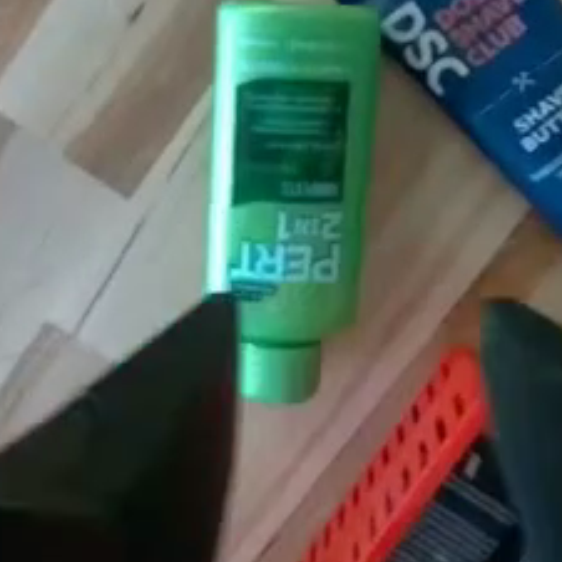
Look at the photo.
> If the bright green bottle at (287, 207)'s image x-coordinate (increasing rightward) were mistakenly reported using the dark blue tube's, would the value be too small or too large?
too large
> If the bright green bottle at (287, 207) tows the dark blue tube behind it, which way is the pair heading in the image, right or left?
left
